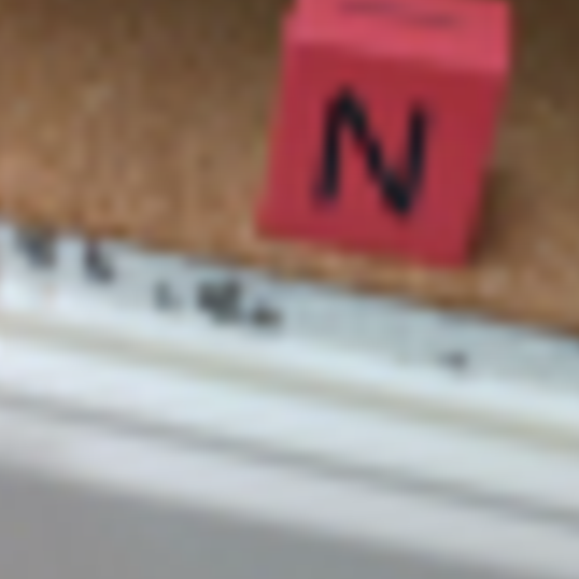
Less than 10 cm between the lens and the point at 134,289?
No
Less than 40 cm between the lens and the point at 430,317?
Yes
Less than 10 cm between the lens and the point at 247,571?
No
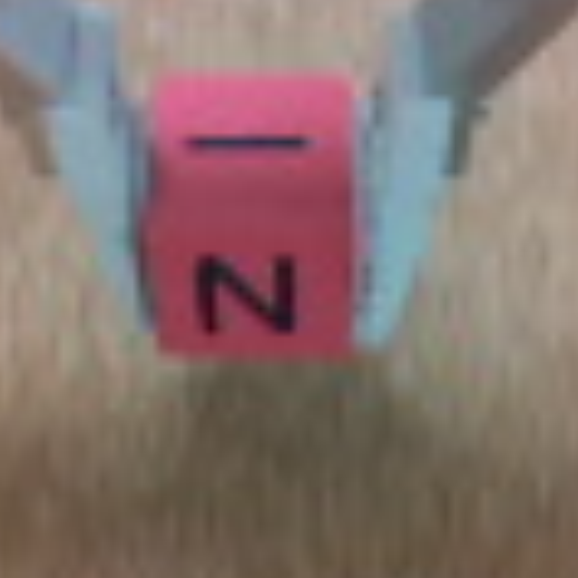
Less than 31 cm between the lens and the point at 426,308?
Yes
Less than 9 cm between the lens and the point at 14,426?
No
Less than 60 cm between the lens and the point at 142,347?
Yes
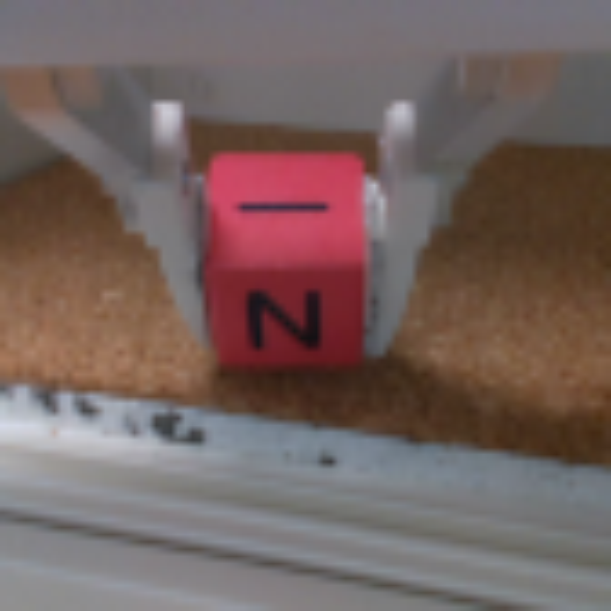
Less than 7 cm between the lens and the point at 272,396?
No
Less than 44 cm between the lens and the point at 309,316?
Yes
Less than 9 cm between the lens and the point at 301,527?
No
